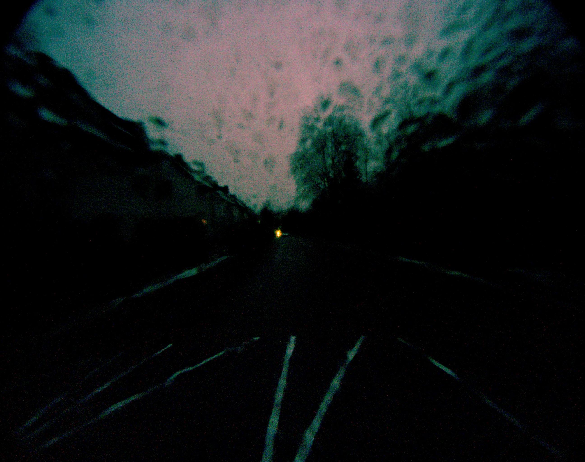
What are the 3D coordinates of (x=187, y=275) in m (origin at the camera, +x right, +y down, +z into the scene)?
(-3.78, 1.51, 7.32)

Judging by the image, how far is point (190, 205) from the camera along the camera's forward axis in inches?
592

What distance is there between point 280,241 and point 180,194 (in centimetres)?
1995

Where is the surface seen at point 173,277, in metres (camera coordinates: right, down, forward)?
(-4.09, 1.51, 7.00)

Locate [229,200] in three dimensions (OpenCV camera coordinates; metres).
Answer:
(-7.40, -3.80, 23.58)

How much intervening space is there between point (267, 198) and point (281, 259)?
134ft

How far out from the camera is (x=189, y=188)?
49.2 ft

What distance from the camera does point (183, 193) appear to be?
14999 mm

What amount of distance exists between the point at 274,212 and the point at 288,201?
600 inches

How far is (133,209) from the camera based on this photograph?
29.1 feet

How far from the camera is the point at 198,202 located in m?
15.3

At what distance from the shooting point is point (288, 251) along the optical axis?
56.1ft

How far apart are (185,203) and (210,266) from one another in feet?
27.0

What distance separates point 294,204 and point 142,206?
83.6 ft

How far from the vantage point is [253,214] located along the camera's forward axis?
3611 centimetres

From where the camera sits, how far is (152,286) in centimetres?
567

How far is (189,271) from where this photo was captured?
792cm
